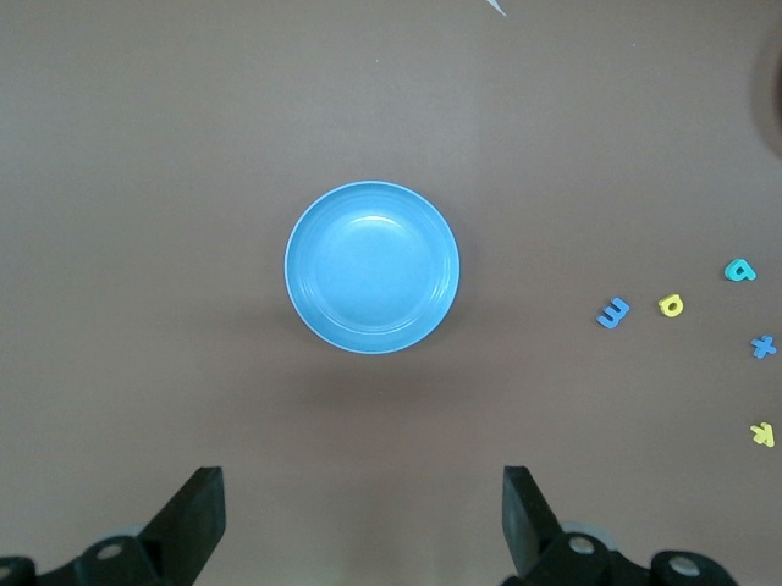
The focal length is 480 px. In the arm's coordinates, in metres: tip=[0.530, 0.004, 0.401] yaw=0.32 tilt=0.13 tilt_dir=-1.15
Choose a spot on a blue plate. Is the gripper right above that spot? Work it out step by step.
Blue plate: pixel (373, 267)
Where the gripper would land: (381, 276)
Offset right in the image ≈ -0.010 m
Offset up in the image ≈ 0.009 m
Image right, in the arm's axes = (cos(yaw), sin(yaw)) = (cos(0.32), sin(0.32)) = (0.949, 0.315)
Image up, in the arm's axes = (-sin(yaw), cos(yaw)) = (-0.315, 0.949)
Move = offset right × image right + offset up × image up = -0.010 × (0.949, 0.315) + 0.009 × (-0.315, 0.949) = (-0.012, 0.005) m
Target = tip + move = (0.530, 0.004) + (-0.012, 0.005) = (0.518, 0.009) m
Length of the move = √((-0.012)² + 0.005²) = 0.013 m
Lined up (within 0.02 m)? 0.013 < 0.02, so yes
